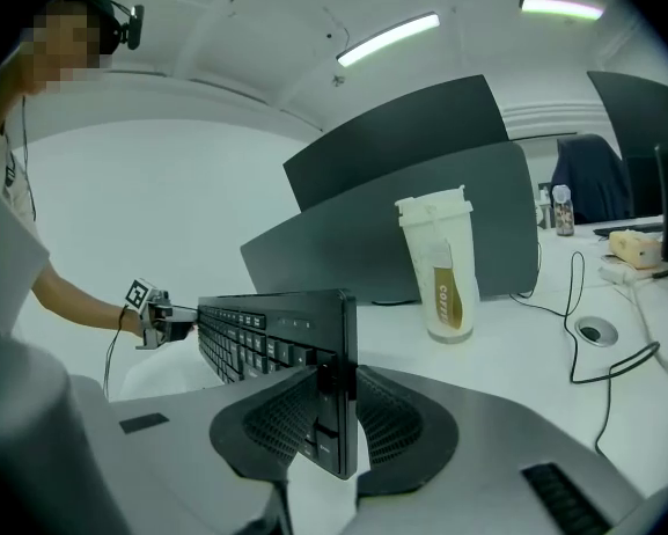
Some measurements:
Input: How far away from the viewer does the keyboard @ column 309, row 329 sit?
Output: 10.9cm
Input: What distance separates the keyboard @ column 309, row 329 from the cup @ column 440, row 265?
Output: 14.5cm
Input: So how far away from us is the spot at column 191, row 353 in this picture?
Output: 39.9cm
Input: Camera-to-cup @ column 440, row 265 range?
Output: 16.5cm
